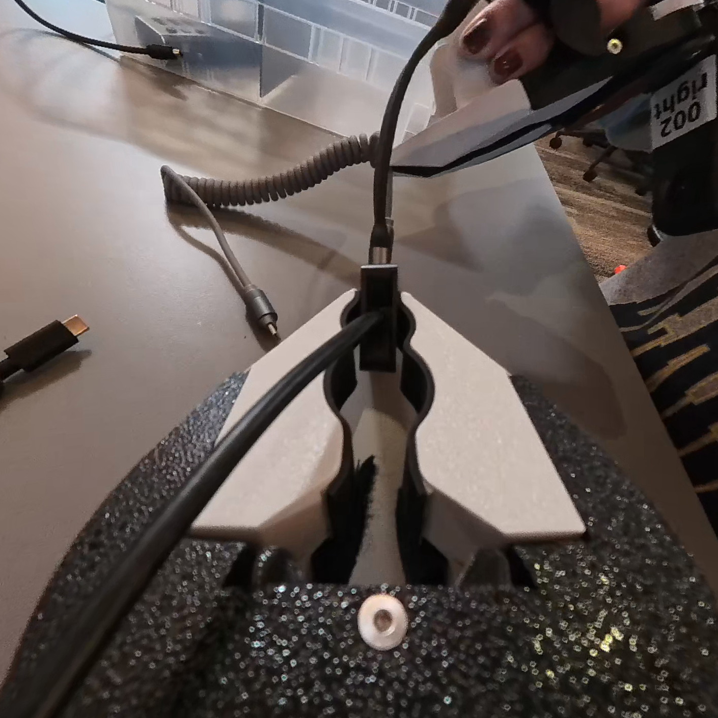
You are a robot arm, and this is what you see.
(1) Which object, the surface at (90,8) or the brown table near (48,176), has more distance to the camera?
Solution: surface at (90,8)
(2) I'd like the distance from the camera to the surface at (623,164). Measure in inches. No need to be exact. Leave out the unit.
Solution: 104
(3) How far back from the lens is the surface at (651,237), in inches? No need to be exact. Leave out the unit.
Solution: 79
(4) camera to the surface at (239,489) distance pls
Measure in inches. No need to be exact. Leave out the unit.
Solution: 3
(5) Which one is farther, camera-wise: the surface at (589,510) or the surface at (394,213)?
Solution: surface at (394,213)
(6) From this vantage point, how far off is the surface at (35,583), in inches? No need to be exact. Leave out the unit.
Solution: 5
